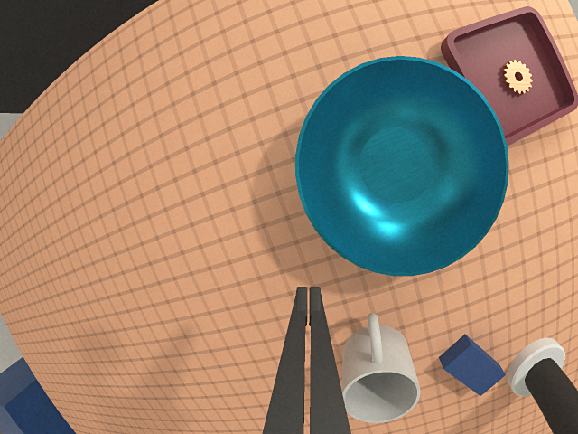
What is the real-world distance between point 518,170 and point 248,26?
317 mm

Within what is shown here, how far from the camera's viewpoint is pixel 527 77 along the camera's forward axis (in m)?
0.221

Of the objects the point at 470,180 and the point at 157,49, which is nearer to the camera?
the point at 470,180

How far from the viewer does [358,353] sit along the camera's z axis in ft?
0.911

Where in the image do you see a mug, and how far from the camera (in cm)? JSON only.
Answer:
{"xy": [378, 388], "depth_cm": 30.1}

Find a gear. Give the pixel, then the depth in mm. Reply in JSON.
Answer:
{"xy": [511, 79], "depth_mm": 226}

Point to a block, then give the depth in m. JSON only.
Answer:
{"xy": [471, 365], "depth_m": 0.280}

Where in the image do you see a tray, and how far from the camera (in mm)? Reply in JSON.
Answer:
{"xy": [502, 48], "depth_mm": 226}

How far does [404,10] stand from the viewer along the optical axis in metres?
0.242

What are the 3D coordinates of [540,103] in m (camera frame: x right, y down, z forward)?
(0.262, -0.121, 0.229)

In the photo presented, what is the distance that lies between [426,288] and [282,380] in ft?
0.800

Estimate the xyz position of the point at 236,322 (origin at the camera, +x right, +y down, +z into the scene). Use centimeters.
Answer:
(-6.3, 12.3, 34.2)

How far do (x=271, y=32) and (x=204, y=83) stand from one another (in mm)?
86

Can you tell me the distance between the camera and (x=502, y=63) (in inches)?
9.07

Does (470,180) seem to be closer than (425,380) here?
Yes

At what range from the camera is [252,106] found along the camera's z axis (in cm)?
28.9

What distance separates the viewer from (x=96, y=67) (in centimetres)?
31.0

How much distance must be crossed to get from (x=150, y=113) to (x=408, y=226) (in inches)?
11.76

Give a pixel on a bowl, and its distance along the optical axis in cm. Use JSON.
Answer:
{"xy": [402, 165], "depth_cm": 27.2}

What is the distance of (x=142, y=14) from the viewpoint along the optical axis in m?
0.286

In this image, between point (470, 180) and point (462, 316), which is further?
point (462, 316)

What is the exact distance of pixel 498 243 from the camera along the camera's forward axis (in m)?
0.271
